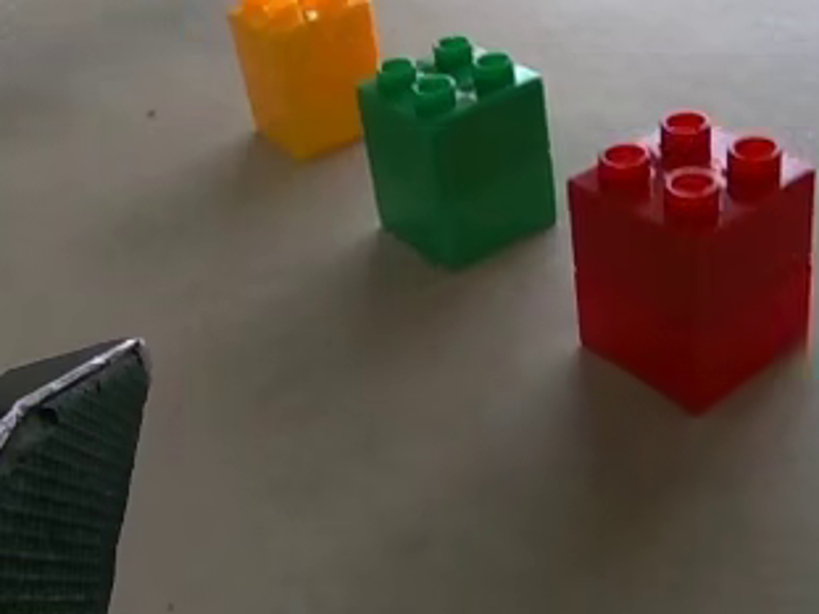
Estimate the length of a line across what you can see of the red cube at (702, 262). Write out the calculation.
True span ≈ 4.3 cm
Edge pixels: (575, 262), (812, 262)
Span in pixels = 812 - 575 = 237 px
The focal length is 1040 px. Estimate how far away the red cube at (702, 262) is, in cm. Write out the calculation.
Depth = focal length * true span / span in pixels = 1040 * 4.3 / 237 = 18.9 cm
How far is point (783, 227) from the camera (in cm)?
18.2
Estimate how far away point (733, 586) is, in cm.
15.6
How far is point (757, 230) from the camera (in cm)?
17.8
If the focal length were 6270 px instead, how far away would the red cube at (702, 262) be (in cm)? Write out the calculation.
Depth = focal length * true span / span in pixels = 6270 * 4.3 / 237 = 113.8 cm
